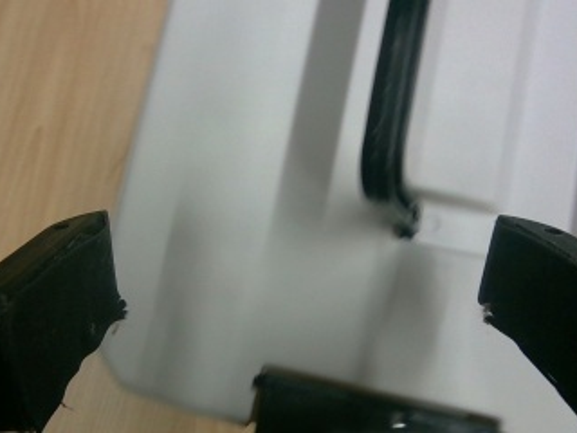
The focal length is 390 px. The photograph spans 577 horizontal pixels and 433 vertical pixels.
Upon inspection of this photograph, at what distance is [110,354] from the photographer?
0.115m

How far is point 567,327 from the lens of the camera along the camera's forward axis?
75 mm

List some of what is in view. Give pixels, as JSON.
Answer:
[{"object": "handle", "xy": [388, 127]}]

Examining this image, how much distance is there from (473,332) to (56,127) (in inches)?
10.87

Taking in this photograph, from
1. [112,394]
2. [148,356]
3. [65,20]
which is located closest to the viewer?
[148,356]

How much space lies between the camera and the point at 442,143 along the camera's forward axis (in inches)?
4.88

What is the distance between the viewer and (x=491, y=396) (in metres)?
0.116

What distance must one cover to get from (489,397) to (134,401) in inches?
8.58

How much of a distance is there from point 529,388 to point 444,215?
2.09 inches

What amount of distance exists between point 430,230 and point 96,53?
260 millimetres

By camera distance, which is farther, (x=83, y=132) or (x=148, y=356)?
(x=83, y=132)

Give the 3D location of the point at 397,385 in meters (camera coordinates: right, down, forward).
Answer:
(0.031, 0.049, 0.115)

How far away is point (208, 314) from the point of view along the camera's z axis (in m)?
0.117

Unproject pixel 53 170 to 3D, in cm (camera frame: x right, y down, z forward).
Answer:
(-16.2, -3.2, 25.8)

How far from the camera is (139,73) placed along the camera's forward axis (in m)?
0.267

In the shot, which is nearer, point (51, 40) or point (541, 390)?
point (541, 390)

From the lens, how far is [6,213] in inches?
10.00

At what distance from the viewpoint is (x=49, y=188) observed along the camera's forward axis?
0.844 ft
